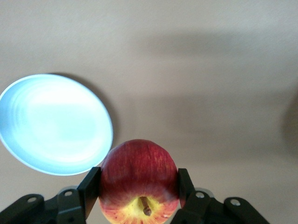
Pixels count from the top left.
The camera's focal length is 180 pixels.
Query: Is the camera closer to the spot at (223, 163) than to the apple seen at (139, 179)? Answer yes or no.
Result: no
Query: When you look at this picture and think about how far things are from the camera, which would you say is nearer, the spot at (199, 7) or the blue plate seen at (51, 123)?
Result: The spot at (199, 7) is in front.
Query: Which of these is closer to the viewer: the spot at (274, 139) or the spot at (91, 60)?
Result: Going with the spot at (91, 60).
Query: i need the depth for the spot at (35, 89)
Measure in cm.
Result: Around 30.4 cm.
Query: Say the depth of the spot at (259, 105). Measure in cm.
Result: Its depth is about 34.0 cm.
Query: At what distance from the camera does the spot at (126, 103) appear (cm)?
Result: Its depth is about 32.9 cm.
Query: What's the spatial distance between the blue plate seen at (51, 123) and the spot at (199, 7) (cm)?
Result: Best guess: 32.2 cm.
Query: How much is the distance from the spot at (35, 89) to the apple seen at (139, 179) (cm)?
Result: Approximately 27.2 cm.
